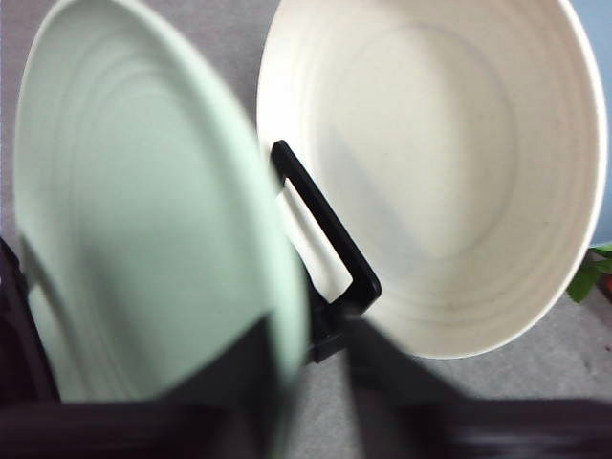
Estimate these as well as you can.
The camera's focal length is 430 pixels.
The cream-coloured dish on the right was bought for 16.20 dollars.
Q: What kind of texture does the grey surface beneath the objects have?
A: Fine speckled texture
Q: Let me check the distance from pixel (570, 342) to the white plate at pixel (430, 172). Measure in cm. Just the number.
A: 19.2
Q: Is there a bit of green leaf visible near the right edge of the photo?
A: Yes, a bit of green leaf shows near the right edge.
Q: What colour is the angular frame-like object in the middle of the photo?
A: Black
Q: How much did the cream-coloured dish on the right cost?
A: The cream-coloured dish cost 16.20 dollars.
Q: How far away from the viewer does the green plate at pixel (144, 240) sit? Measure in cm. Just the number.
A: 17.6
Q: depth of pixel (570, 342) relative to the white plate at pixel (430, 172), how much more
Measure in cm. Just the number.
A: 9.9
